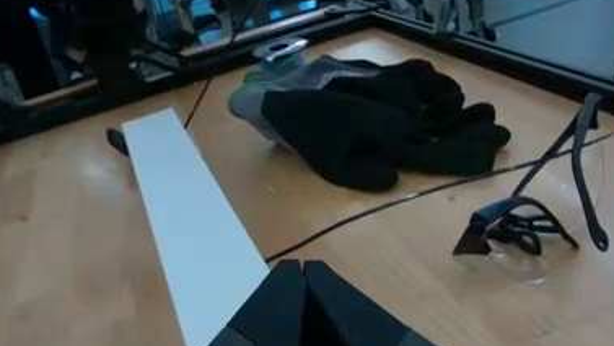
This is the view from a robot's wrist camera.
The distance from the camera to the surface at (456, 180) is 403 mm.
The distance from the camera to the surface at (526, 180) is 374 mm.
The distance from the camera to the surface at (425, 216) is 371 mm.
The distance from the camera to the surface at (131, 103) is 695 mm.
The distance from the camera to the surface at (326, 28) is 768 mm.
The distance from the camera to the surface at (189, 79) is 727 mm.
